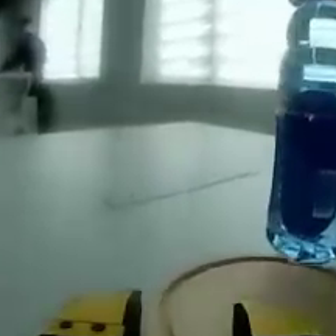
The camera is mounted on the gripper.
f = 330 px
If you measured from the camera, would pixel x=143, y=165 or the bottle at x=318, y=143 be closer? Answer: the bottle at x=318, y=143
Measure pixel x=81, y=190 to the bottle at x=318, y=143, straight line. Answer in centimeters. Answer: 39.5 centimeters
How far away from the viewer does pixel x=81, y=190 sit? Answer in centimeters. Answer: 50.0 centimeters
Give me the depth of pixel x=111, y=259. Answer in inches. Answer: 11.9 inches
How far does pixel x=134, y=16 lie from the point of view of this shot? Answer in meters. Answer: 2.310 meters
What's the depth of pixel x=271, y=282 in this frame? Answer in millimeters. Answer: 242 millimeters
